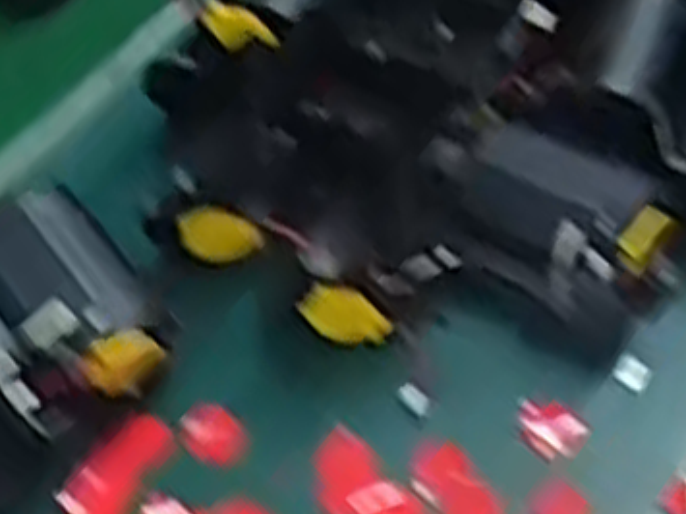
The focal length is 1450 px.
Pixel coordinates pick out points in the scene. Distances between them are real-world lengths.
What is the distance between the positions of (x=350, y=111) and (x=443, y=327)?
80 millimetres

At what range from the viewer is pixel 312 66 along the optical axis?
0.495 m

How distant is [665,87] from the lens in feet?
1.618

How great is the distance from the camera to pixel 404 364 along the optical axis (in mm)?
451

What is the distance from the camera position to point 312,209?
1.565 ft

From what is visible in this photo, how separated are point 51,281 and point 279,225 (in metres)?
0.081

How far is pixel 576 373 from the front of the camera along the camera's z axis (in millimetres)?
449

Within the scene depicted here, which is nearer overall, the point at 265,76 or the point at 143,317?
the point at 143,317

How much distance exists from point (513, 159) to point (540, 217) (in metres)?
0.022

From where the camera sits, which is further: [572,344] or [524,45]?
[524,45]

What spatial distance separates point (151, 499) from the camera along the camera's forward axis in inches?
16.75

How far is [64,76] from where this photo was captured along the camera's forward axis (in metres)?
0.543

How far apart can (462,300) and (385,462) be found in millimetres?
66

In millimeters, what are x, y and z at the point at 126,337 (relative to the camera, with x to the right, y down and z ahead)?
(-62, 23, 418)

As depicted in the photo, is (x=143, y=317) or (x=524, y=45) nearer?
(x=143, y=317)

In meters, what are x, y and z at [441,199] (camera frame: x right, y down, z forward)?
(0.032, -0.019, 0.473)

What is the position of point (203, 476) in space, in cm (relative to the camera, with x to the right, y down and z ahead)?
(-4.1, 6.4, 42.9)

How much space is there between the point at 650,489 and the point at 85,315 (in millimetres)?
169

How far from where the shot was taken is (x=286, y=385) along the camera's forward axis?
450 millimetres

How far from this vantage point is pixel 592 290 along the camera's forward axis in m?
0.441

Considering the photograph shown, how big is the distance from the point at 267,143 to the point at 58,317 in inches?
3.66
